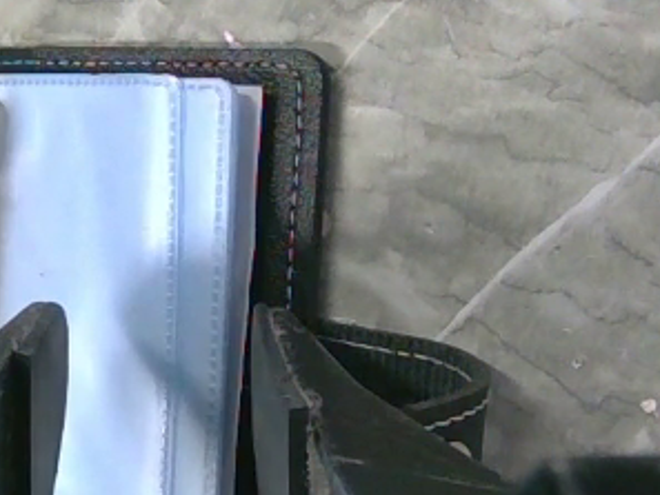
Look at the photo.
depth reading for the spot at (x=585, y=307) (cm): 13.9
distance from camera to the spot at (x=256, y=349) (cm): 13.7
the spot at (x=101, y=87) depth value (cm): 15.6
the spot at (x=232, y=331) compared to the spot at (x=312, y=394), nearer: spot at (x=312, y=394)
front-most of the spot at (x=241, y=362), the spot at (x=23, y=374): spot at (x=23, y=374)
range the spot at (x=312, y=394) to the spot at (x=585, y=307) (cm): 5.0
